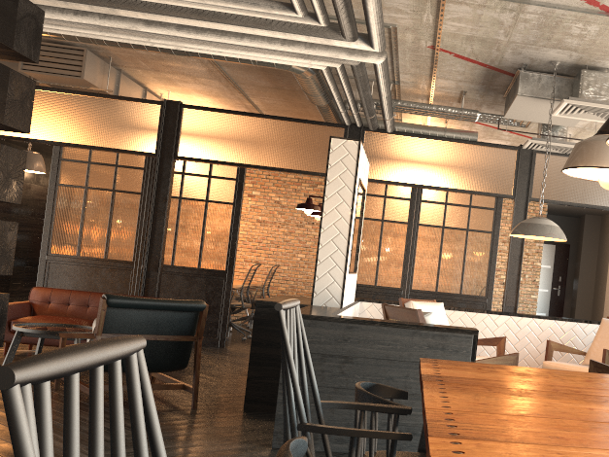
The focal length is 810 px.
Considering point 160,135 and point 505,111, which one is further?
point 160,135

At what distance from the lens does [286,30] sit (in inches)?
230

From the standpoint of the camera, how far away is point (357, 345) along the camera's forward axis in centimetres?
507

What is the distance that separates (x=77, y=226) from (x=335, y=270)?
210 inches

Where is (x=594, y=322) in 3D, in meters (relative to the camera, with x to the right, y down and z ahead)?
(3.04, 1.00, 8.18)

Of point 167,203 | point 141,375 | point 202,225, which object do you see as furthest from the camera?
point 202,225

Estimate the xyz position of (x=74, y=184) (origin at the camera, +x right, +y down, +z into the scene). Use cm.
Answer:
(-262, -51, 1082)

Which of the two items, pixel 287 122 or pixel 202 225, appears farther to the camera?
pixel 202 225

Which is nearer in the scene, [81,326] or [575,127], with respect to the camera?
[81,326]

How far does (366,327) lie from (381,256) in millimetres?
5281

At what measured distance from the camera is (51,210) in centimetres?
1081

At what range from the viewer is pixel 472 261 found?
1016 cm

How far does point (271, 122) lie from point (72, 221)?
2879mm

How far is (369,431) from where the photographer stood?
2.16 metres

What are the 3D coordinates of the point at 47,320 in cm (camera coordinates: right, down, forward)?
(-230, 87, 847)

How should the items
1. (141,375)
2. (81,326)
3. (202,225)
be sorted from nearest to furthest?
(141,375)
(81,326)
(202,225)

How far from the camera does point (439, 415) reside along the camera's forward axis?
2029 mm

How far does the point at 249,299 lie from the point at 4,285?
5.73 metres

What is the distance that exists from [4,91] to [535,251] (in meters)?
10.6

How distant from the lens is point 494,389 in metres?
2.59

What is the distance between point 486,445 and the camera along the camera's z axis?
1.69 meters

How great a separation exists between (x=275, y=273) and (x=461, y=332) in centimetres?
934

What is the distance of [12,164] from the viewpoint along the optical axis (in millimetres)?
4835
